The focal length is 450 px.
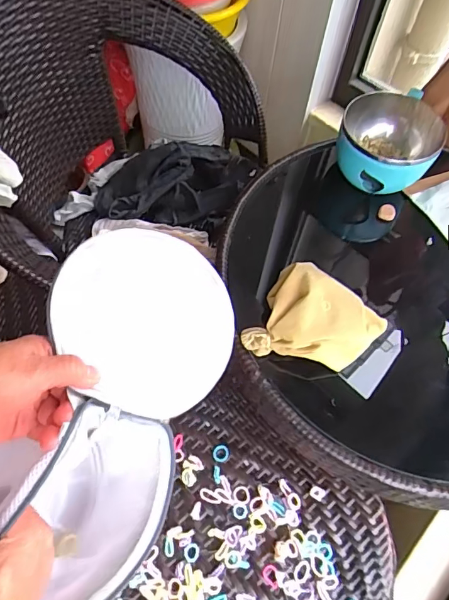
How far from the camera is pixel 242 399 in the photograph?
2.311 ft

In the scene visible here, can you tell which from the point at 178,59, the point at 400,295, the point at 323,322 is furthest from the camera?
the point at 400,295

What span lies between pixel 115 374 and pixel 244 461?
0.365 m

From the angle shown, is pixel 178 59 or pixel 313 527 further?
pixel 178 59

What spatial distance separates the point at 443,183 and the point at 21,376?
69.0 centimetres

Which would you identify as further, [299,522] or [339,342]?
[299,522]

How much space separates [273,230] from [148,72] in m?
0.679

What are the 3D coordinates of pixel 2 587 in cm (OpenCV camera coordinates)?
(-14.5, 18.7, 29.1)

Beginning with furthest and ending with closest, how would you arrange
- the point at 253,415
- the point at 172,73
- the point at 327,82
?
the point at 327,82
the point at 172,73
the point at 253,415

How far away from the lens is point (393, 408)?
145.0 cm

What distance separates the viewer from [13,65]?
703 millimetres

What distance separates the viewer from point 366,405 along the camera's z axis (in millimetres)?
1486

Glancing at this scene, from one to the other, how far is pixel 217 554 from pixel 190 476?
0.104 metres

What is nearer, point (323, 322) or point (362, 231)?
point (323, 322)

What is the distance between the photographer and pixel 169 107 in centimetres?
113.6

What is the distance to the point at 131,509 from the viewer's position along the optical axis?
17.03 inches

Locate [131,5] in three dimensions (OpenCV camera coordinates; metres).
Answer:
(-0.167, -0.530, 0.791)

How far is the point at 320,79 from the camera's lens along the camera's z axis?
116.3 centimetres

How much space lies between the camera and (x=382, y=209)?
0.692 meters

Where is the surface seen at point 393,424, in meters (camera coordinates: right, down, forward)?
(0.542, 0.398, 1.444)

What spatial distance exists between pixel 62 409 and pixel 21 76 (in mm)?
631

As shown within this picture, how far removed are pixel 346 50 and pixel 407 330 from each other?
80.9 cm

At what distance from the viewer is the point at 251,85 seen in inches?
35.27
